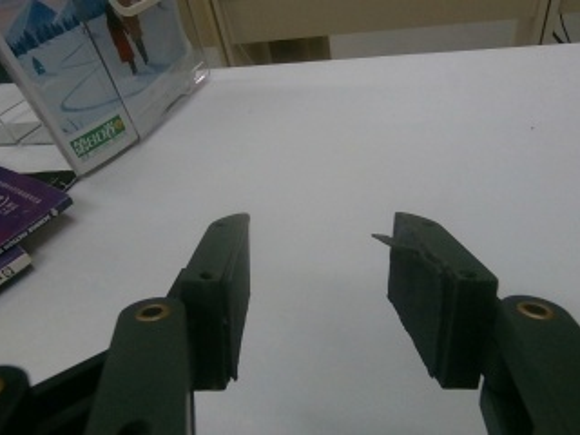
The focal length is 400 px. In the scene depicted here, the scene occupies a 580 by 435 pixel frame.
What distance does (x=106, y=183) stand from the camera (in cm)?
30.3

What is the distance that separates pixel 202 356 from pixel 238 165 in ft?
0.730

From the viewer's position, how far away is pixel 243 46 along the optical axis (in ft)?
5.773

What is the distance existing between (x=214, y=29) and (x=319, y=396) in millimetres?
1759

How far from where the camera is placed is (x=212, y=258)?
0.080m

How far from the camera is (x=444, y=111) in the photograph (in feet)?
0.957

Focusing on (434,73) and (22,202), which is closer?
(22,202)

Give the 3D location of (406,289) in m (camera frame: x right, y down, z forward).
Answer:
(0.027, 0.016, 0.090)

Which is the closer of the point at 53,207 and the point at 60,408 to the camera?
the point at 60,408

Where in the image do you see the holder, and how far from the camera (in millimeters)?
(165, 55), 367 millimeters

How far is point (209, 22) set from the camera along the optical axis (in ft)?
5.369

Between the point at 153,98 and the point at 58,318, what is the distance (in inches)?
8.71

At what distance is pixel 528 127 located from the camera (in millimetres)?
257

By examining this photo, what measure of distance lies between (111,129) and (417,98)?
253 millimetres

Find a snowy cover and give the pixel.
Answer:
[75, 64]

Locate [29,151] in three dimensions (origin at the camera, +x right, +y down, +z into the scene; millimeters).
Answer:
(-253, -64, 378)

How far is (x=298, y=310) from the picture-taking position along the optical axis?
7.24 inches

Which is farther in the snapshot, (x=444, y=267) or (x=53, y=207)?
(x=53, y=207)

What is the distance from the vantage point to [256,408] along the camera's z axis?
153mm
